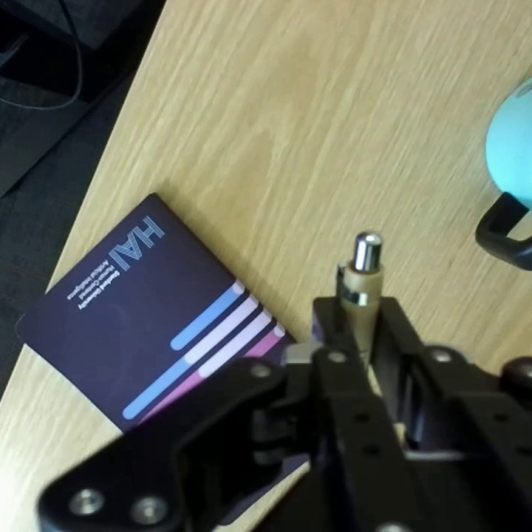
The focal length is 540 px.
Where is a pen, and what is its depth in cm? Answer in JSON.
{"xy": [362, 270], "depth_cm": 15.6}
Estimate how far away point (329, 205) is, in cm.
36.1
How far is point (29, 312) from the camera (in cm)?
36.1
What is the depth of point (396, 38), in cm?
33.8
